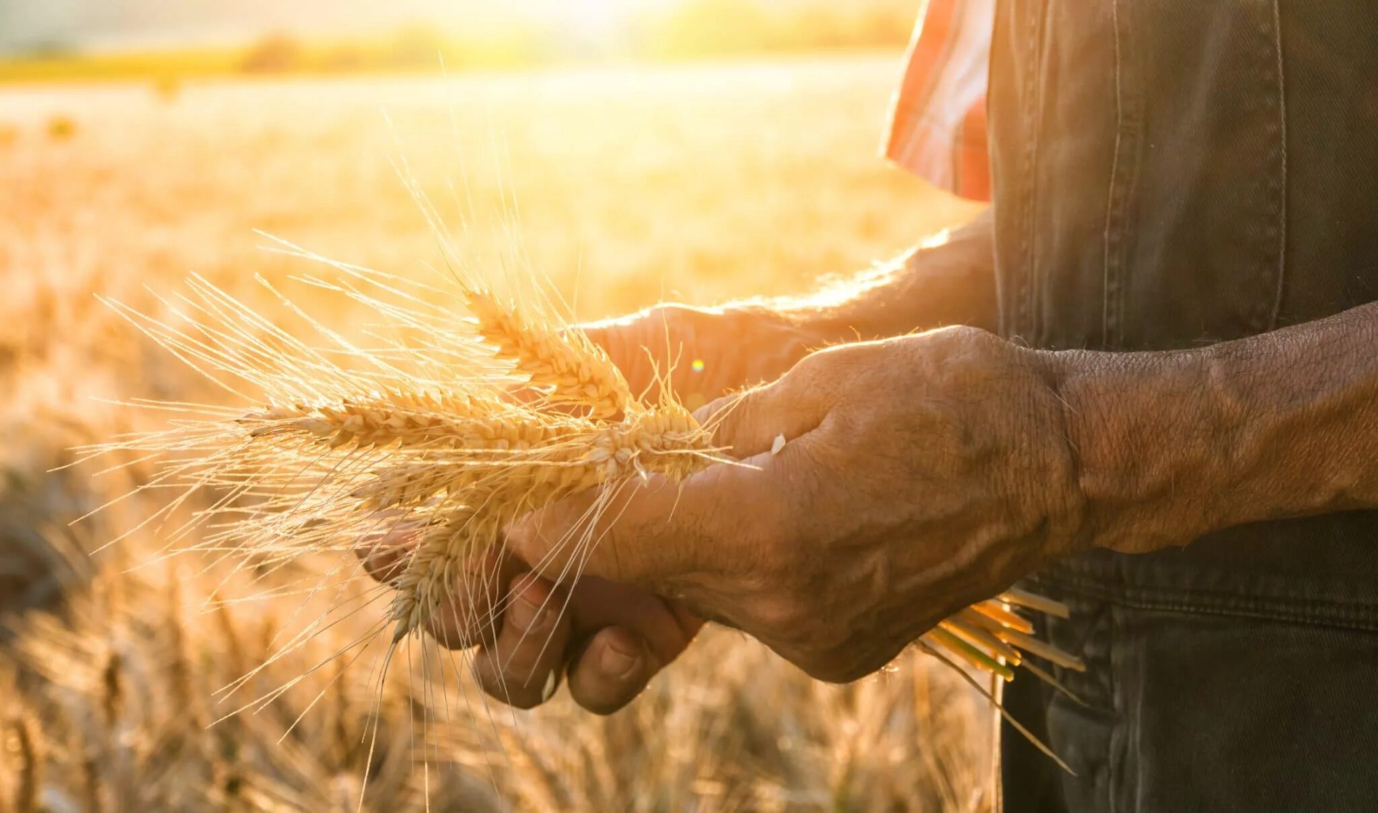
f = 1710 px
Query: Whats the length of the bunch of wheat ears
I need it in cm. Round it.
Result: Best guess, 33 centimeters.
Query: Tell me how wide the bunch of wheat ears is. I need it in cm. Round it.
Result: It measures about 14 centimeters.
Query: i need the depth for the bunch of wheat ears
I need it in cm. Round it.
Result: About 56 centimeters.
